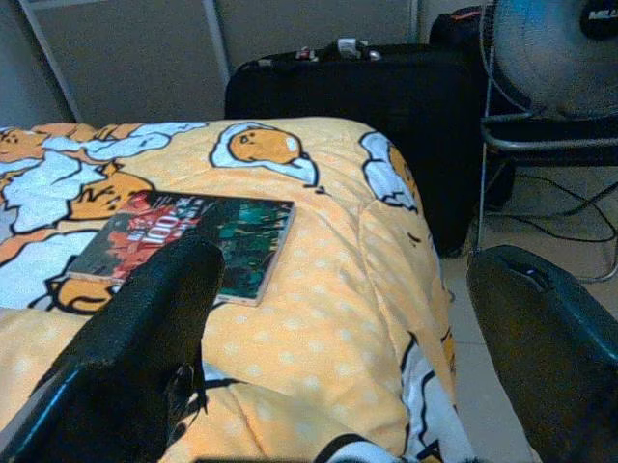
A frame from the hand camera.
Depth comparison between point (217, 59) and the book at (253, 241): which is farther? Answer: Point (217, 59)
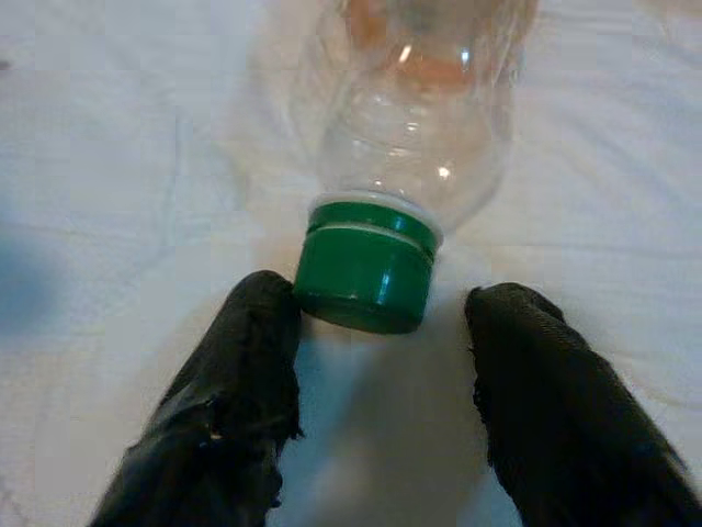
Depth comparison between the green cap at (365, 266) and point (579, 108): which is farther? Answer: Point (579, 108)
